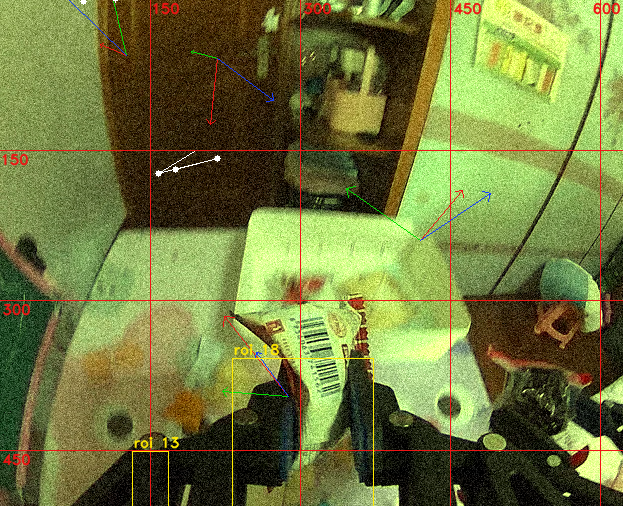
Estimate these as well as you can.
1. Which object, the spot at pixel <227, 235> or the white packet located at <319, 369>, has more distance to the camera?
The spot at pixel <227, 235> is further.
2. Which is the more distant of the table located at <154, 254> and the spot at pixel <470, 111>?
The spot at pixel <470, 111> is more distant.
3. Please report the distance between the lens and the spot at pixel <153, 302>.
Around 45.9 centimeters.
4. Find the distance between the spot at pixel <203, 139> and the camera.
The camera is 136.5 centimeters from the spot at pixel <203, 139>.
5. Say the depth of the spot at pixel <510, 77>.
Estimated at 70.9 centimeters.
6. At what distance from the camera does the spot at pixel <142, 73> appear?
The spot at pixel <142, 73> sits about 109.2 centimeters away.
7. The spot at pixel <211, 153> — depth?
It's 141.5 centimeters away.
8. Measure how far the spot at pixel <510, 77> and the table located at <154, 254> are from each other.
~110.8 centimeters
